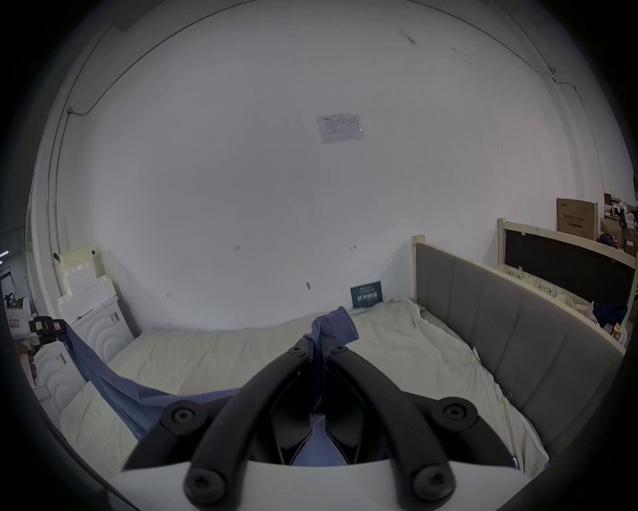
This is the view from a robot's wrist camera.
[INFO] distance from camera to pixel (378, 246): 94.3 centimetres
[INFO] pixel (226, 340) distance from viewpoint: 85.7 centimetres
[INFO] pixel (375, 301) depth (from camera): 100.7 centimetres
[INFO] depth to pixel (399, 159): 84.1 centimetres
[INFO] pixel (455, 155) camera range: 82.4 centimetres
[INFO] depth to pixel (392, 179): 86.6 centimetres
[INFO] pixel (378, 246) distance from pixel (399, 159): 47.5 centimetres
